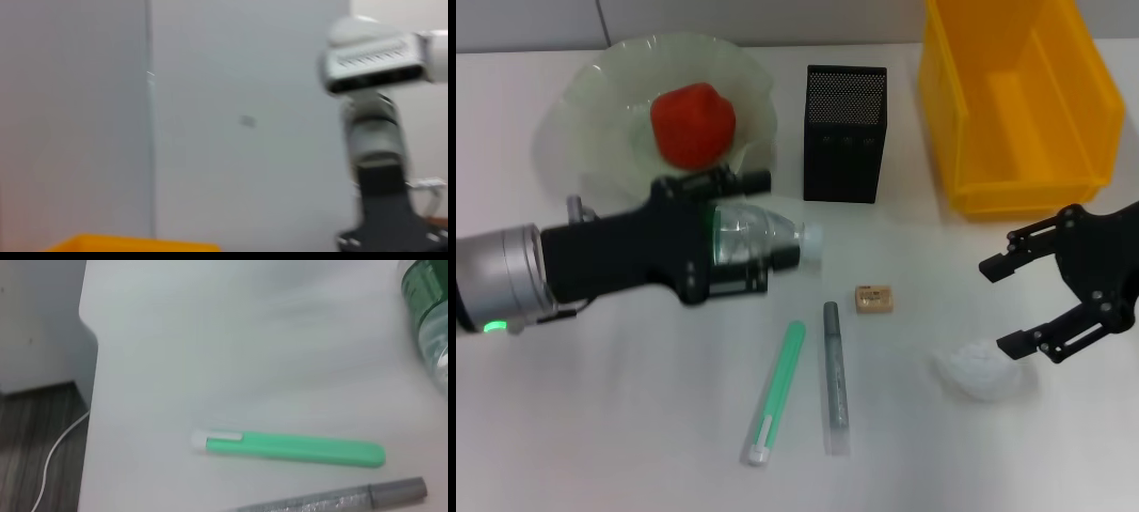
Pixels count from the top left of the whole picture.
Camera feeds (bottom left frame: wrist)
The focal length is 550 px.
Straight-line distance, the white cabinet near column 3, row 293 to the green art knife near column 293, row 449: 118 cm.
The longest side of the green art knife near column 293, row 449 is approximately 13 cm.
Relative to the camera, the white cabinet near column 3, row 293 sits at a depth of 138 cm.
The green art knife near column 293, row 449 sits 36 cm from the camera.
